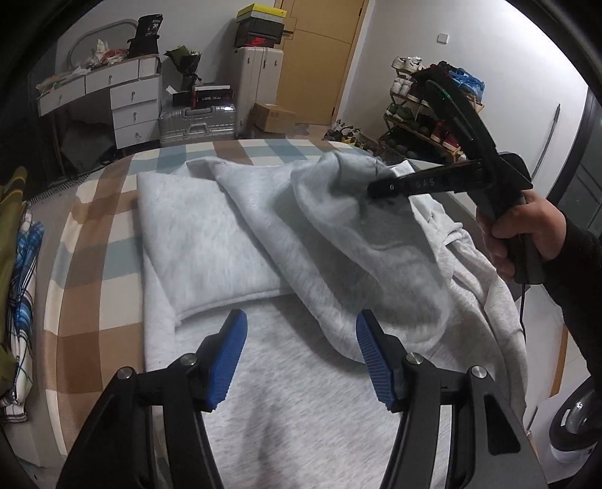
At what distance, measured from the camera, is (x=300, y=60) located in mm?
1450

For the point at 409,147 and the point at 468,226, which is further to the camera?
the point at 409,147

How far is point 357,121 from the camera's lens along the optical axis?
188.0 centimetres

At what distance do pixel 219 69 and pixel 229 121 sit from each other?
71.5cm

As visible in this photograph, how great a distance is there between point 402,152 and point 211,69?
153.3cm

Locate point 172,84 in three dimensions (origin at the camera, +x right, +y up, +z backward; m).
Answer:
(-0.905, 1.194, -1.078)

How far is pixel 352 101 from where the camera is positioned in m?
1.844

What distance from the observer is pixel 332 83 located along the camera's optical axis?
1723 mm

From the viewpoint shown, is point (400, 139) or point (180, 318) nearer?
point (180, 318)

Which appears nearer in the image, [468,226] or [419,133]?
[468,226]

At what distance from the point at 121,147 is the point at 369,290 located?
1.628 meters

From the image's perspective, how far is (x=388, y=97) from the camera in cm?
148.4

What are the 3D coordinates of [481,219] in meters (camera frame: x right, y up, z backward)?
(0.126, 0.025, -0.125)

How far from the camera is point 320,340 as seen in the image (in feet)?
0.501

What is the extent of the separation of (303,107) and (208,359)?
2248 mm

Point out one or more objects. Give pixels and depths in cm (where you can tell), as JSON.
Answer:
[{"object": "silver suitcase", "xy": [199, 120], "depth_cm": 100.0}, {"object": "shoe rack", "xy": [425, 124], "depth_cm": 111.4}, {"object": "cardboard box", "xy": [275, 117], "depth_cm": 108.7}, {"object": "white drawer desk", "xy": [128, 102]}, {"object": "checked blanket", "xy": [94, 263]}, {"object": "large pale grey sweatshirt", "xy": [211, 233]}]

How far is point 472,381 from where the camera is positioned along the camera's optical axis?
0.173 feet

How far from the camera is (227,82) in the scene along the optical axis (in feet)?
3.992
